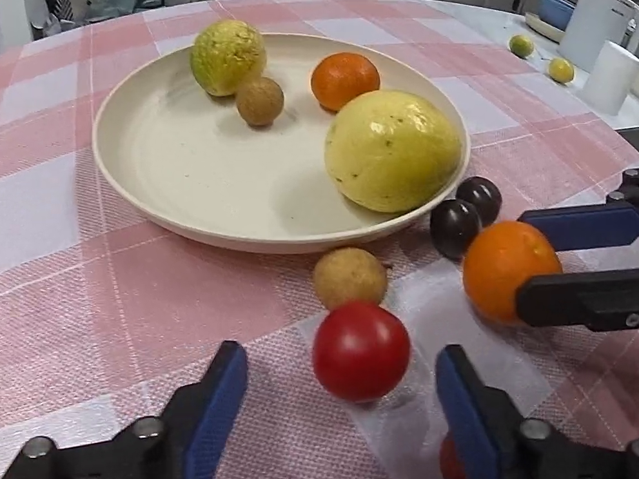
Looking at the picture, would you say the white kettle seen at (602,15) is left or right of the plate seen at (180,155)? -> right
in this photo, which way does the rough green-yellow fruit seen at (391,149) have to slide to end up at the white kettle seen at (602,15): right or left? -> right
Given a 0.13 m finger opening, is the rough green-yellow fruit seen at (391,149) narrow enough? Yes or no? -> yes
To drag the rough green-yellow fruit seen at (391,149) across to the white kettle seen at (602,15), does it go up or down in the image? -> up
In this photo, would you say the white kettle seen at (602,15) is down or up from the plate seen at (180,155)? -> up
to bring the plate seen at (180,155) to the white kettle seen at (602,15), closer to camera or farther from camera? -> farther
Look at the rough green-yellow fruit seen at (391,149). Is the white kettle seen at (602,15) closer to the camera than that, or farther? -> farther
